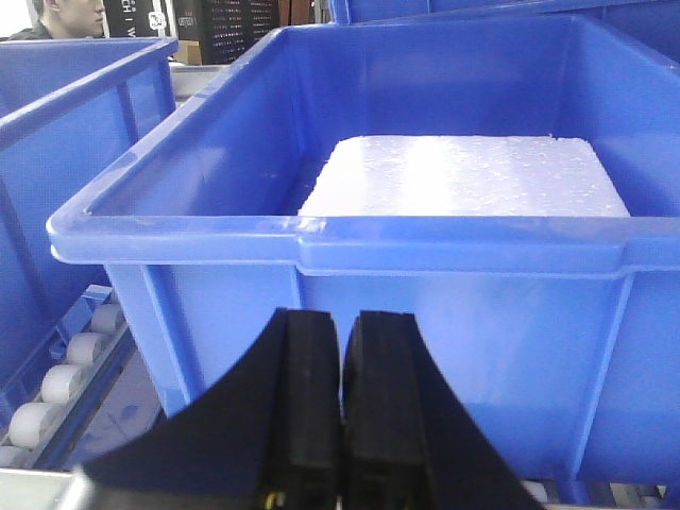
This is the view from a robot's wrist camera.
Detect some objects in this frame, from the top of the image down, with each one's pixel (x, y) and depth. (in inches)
blue plastic bin: [69, 109]; 16.3 in
white foam block: [387, 174]; 18.2 in
blue plastic bin: [559, 337]; 9.3 in
roller conveyor: [100, 395]; 15.2 in
roller conveyor: [274, 432]; 2.9 in

